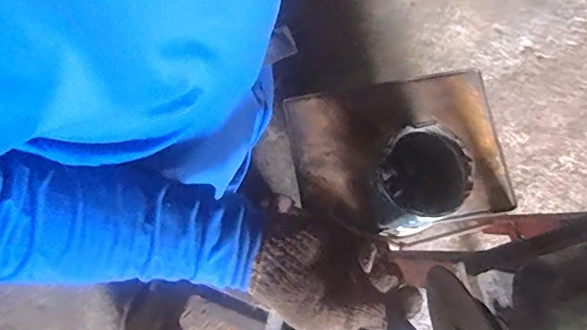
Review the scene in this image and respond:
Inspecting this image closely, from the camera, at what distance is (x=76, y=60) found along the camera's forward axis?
275 millimetres

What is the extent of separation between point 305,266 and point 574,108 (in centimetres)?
135.0

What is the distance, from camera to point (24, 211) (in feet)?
1.23

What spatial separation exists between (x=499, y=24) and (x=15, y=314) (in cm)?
159.2

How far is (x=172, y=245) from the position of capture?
16.71 inches

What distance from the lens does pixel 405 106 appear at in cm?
110.1

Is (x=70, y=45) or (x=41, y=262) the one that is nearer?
(x=70, y=45)

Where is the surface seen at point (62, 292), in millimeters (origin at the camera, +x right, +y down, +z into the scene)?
(-622, 343, 1356)

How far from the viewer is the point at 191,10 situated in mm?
360

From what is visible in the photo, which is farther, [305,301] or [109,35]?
[305,301]

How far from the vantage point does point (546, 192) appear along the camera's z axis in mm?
1429

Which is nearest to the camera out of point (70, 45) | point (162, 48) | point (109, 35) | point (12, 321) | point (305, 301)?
point (70, 45)

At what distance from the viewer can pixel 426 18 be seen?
156.5 centimetres

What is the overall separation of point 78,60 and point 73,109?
2.02 inches

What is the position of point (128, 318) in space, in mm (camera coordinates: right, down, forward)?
(-366, 341, 1122)

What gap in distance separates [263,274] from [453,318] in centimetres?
20.9

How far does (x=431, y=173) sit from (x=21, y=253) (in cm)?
80.4

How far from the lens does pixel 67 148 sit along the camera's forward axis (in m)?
0.40

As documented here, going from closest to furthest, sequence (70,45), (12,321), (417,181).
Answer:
(70,45)
(417,181)
(12,321)

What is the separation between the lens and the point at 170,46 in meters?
0.36

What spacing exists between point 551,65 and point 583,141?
0.799 ft

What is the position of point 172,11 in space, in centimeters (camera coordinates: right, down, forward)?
(-8.2, -10.4, 34.2)

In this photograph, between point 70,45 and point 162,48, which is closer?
point 70,45
